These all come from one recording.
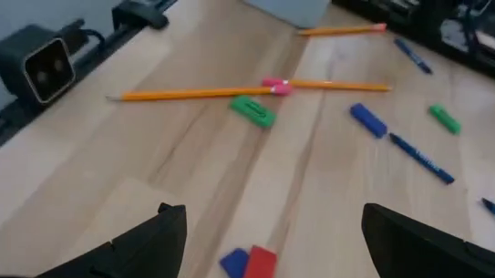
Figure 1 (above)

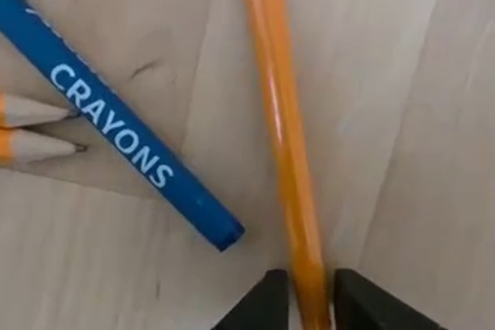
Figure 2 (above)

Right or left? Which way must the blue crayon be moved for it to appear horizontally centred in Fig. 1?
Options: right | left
left
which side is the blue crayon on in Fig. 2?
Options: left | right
left
